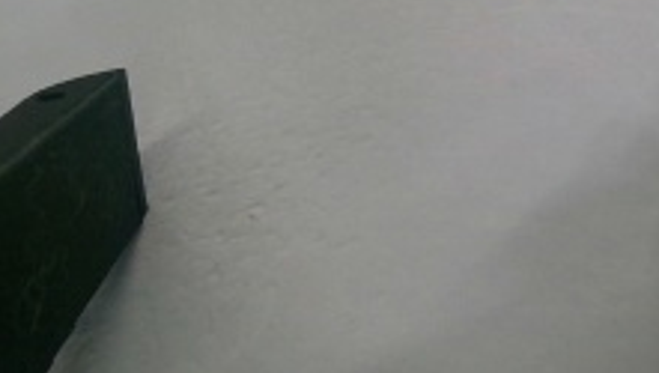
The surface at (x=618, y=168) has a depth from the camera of 9.8 centimeters.
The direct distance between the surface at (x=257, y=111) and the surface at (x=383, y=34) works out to 2.5 centimeters.
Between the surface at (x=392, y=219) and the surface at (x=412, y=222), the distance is 0.3 centimeters.
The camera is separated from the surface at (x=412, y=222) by 9.7 centimeters.
